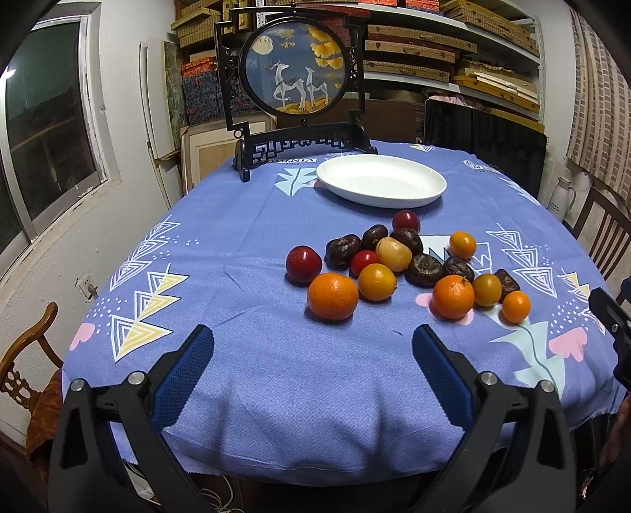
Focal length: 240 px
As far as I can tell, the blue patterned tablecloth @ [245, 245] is 0.32 m from the camera.
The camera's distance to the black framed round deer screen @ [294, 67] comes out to 0.48 m.
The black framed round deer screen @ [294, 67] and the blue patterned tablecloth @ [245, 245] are 0.50 m apart.
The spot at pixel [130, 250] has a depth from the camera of 1.08 m.
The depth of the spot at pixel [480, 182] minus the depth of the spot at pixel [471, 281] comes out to 0.26 m.
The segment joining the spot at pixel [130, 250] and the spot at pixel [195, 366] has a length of 1.39 m.
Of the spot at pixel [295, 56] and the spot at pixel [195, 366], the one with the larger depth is the spot at pixel [295, 56].
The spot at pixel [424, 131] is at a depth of 1.13 m.
